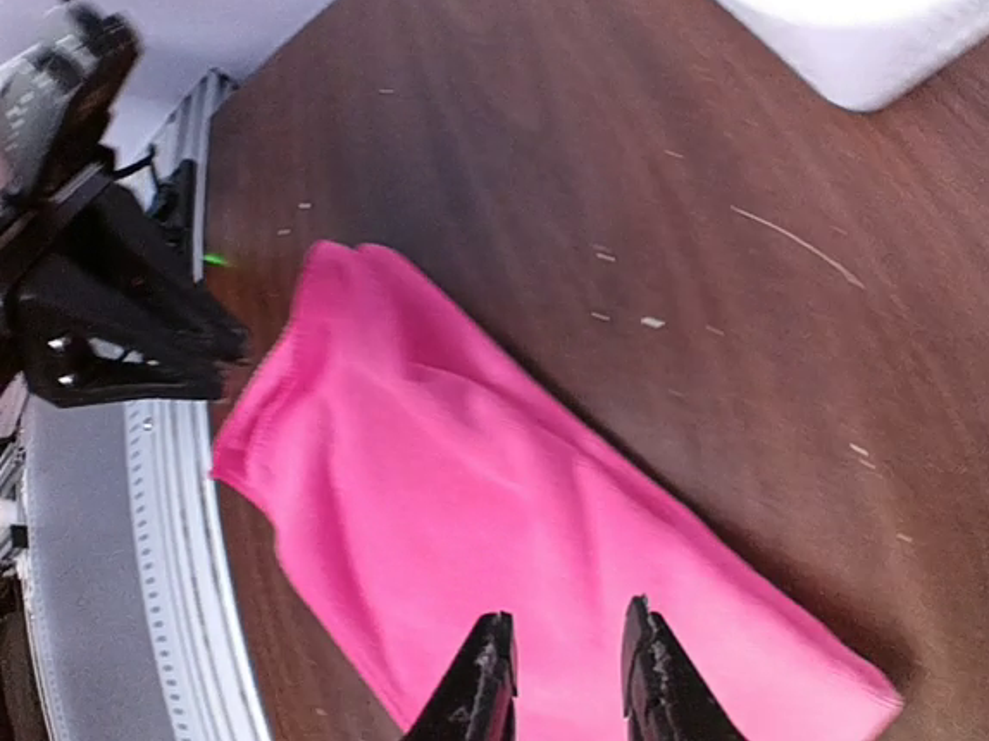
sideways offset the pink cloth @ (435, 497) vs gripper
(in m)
I'd say 0.053 m left.
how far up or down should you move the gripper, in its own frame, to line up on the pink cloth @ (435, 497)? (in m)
You'd move 0.069 m down.
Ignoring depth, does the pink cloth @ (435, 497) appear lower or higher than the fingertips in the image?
The pink cloth @ (435, 497) is higher in the image.
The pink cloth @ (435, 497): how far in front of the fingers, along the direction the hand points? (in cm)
11.9 cm along the approach axis.
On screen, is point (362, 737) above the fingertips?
No.
